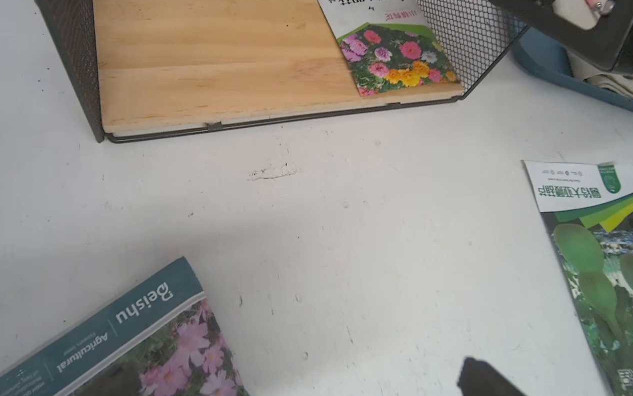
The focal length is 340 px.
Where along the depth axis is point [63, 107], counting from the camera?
0.196 m
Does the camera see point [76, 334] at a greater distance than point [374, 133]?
no
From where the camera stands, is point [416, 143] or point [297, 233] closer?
point [297, 233]
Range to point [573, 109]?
0.376 m
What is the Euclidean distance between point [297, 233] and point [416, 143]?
0.131 m
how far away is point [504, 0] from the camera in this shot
0.216 m
